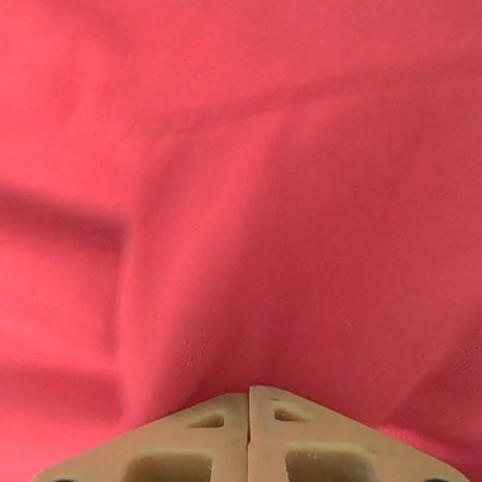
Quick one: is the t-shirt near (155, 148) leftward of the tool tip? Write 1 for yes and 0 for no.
1
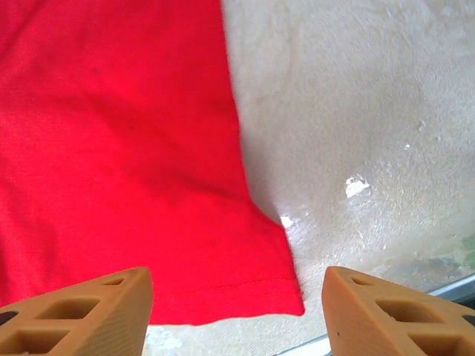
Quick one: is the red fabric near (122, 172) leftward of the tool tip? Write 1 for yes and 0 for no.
1
